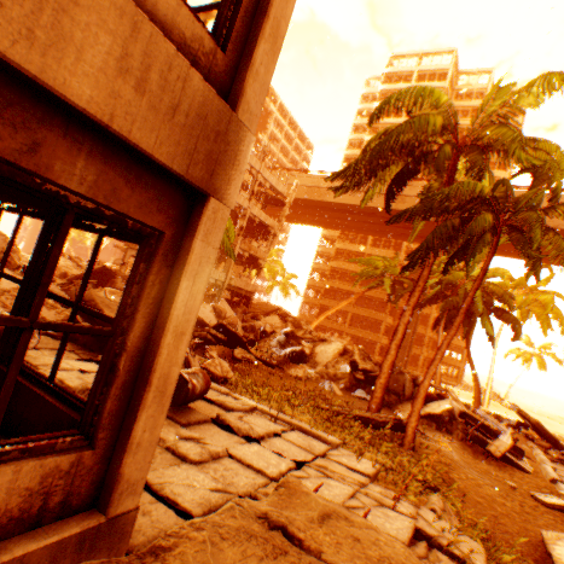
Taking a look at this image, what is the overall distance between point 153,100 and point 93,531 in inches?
112

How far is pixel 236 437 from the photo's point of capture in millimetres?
6223

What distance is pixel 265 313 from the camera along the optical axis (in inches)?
1421

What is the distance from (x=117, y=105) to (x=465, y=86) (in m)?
73.4

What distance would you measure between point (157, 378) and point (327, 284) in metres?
57.3

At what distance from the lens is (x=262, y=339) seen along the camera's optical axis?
24.2m

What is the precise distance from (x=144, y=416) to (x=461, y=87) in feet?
241

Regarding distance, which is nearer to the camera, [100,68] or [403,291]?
[100,68]

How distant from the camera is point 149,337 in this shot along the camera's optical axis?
9.27 feet

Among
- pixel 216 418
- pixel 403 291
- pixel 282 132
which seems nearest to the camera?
pixel 216 418

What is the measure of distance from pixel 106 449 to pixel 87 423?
27 centimetres

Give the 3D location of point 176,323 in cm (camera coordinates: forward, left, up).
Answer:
(287, 80, -30)

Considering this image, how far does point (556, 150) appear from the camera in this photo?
43.9 feet

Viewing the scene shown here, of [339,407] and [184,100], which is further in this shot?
[339,407]

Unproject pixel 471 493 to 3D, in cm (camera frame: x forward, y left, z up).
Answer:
(1012, -460, -516)

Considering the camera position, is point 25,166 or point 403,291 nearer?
point 25,166

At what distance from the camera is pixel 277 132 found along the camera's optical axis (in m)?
75.8

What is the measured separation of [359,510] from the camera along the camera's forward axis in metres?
5.07

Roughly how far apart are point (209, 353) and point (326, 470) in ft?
18.6

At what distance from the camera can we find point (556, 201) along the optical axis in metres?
12.7

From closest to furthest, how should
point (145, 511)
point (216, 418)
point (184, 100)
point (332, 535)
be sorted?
point (184, 100) → point (332, 535) → point (145, 511) → point (216, 418)

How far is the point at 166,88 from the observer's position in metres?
2.29

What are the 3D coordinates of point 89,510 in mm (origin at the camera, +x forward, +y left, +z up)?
(2689, 1358, -1597)
